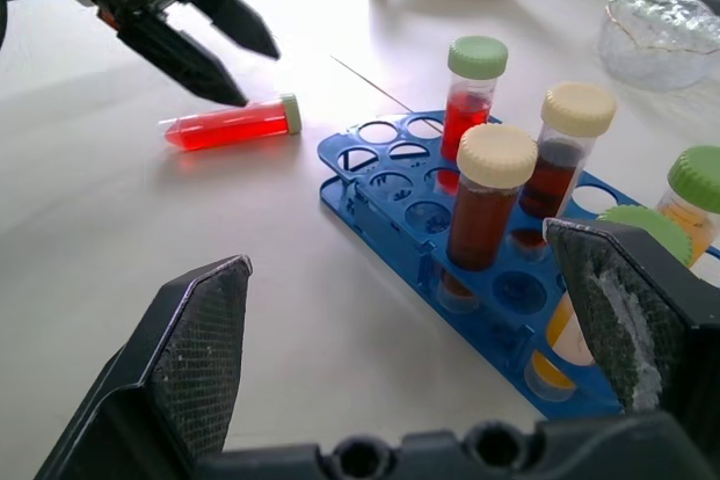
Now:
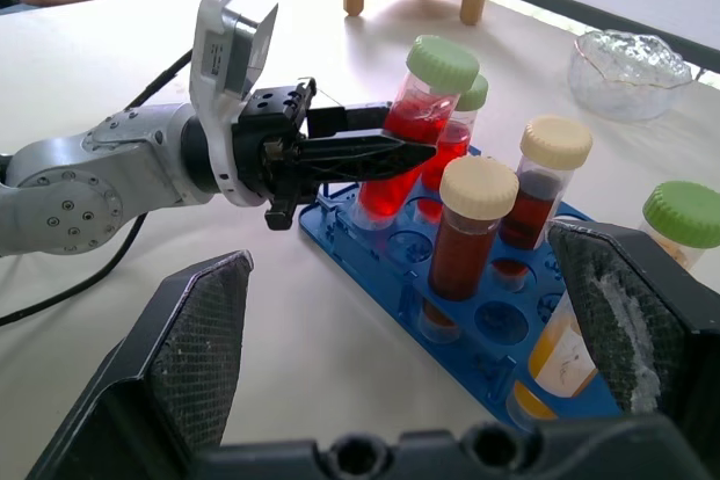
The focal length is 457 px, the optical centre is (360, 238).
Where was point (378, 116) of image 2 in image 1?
moved
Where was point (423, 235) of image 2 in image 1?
[443, 207]
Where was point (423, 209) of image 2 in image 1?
[443, 180]
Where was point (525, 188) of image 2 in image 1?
[546, 157]
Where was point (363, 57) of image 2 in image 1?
[386, 28]
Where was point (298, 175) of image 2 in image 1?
moved
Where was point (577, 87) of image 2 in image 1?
[608, 55]
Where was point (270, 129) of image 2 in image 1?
moved
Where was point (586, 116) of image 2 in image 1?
[616, 85]
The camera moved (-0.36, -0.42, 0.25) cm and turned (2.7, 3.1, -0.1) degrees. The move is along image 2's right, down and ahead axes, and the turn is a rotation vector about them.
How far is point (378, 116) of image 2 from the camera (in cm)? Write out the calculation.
Same point in image 1: it moved, so can't triangulate
Estimated depth ≈ 28.0 cm
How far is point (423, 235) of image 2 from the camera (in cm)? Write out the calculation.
Same point in image 1: (443, 207)
Lens distortion: small
Without the rotation = (443, 207) rotated by (-2.7, -3.1, 0.1) degrees = (418, 229)
Shift in y = 229 − 235 = -6 px, too small to triangulate
Estimated depth ≈ 27.5 cm
